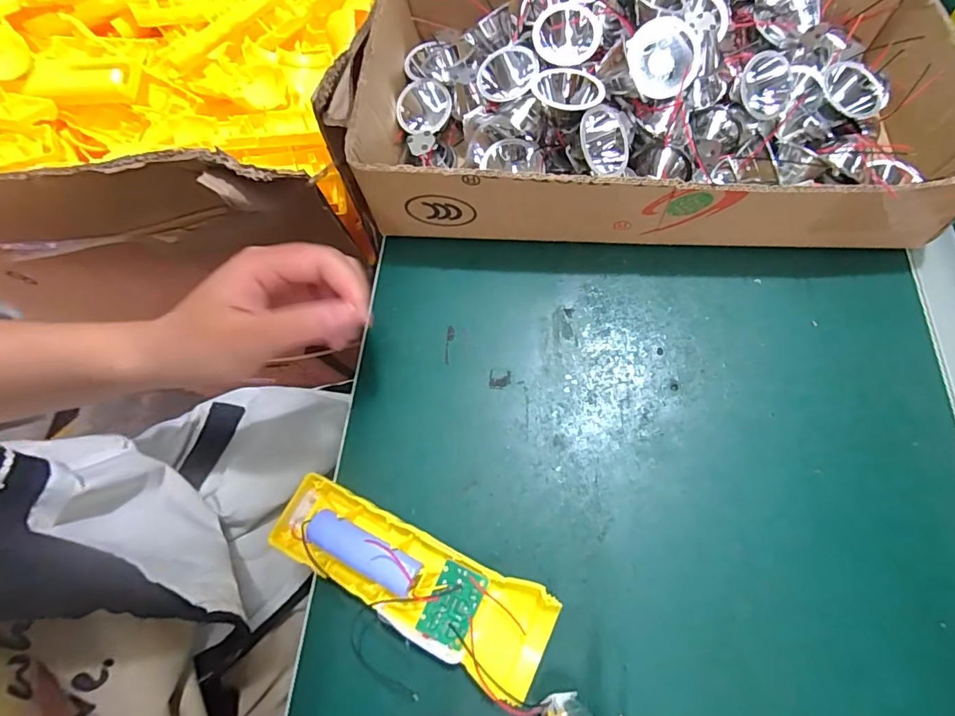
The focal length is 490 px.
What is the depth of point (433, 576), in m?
0.255
